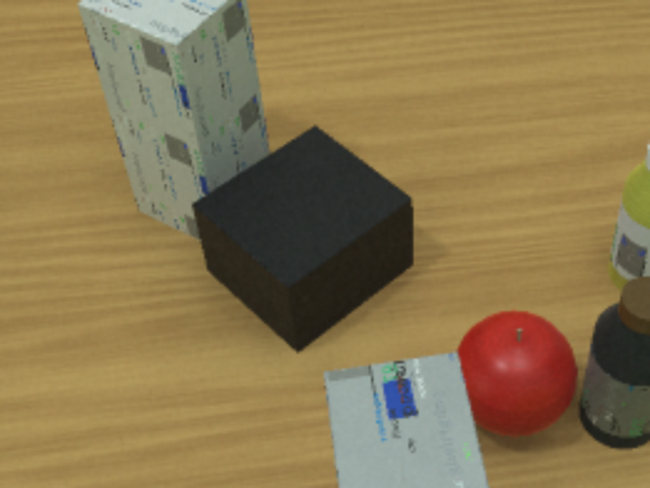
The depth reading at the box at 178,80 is 0.65 metres.
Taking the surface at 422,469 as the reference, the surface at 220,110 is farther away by 0.23 metres.
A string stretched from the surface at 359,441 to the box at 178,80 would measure 0.28 metres.
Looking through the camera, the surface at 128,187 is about 0.81 metres away.
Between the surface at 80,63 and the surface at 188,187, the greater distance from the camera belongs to the surface at 80,63.
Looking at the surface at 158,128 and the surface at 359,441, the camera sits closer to the surface at 359,441.
